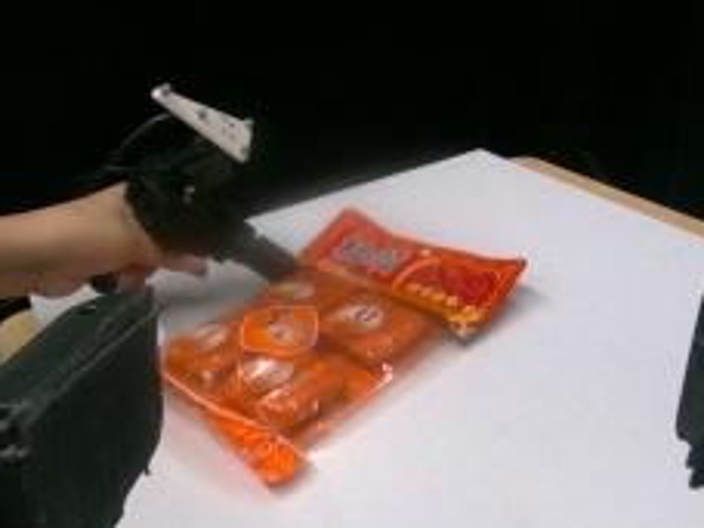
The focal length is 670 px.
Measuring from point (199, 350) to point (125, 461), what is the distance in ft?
1.212

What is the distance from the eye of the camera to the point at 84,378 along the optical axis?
72mm

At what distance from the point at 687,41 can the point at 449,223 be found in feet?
3.422

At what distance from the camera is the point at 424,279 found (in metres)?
0.501

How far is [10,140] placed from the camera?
1.153 m

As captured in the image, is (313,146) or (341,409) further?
(313,146)

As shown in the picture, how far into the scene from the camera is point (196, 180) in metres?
0.458

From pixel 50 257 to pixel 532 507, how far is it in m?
0.334

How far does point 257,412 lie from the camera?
1.284 ft

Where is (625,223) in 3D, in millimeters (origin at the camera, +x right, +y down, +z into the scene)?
(239, -35, 588)

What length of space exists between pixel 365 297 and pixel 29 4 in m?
0.916

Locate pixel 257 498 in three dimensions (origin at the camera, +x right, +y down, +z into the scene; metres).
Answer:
(-0.050, 0.125, 0.352)

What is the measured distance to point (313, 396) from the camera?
40.1 cm

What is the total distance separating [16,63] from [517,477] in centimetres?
109.0

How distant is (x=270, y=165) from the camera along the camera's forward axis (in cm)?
139.8

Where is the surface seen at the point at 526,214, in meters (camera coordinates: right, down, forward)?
(0.162, -0.045, 0.625)

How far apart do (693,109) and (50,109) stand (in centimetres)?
127.2

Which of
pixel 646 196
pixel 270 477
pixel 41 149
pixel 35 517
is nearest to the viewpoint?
pixel 35 517

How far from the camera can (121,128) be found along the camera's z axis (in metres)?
1.231

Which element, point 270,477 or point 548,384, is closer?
point 270,477

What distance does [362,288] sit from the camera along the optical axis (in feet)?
1.647

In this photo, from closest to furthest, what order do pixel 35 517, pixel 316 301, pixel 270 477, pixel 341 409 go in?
1. pixel 35 517
2. pixel 270 477
3. pixel 341 409
4. pixel 316 301

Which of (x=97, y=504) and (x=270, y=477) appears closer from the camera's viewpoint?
(x=97, y=504)
